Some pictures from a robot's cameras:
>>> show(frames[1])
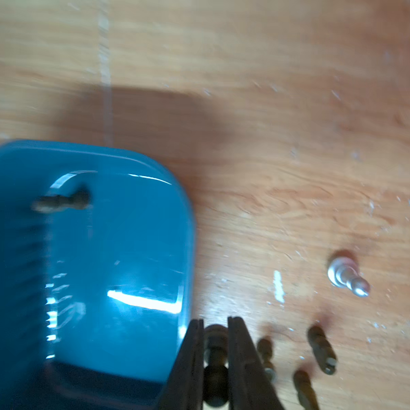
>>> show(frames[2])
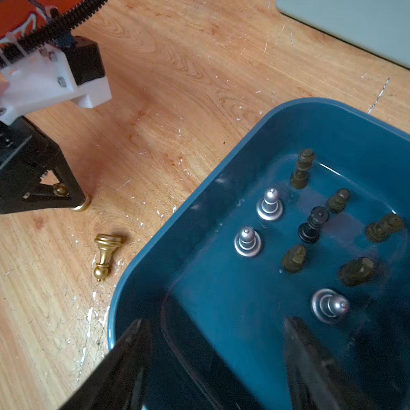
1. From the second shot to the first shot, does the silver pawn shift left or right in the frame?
right
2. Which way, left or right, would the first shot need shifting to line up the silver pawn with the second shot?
left
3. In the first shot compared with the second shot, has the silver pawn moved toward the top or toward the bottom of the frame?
toward the bottom
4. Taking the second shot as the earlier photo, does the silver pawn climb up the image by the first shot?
no
